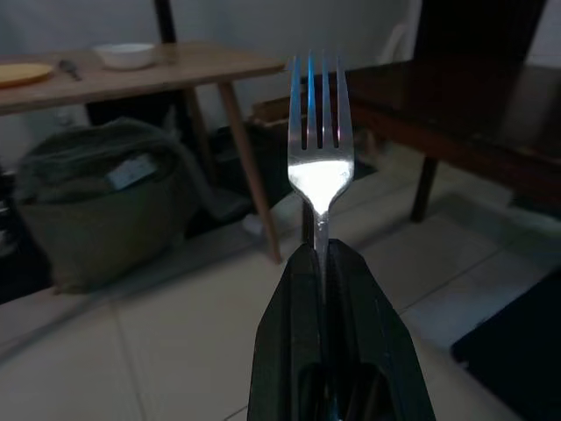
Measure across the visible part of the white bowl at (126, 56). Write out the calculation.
Real span ≈ 12.9 cm
Opposite edges: (100, 56), (154, 56)
Span in the image = 154 - 100 = 54 px
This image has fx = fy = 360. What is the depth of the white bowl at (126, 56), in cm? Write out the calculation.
Distance from the camera = focal length × real span / span in the image = 360 × 12.9 / 54 = 86.0 cm
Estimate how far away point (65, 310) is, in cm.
104.3
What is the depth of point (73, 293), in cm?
109.8
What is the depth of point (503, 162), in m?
0.508
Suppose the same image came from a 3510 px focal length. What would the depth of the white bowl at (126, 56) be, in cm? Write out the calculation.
Distance from the camera = focal length × real span / span in the image = 3510 × 12.9 / 54 = 838.5 cm
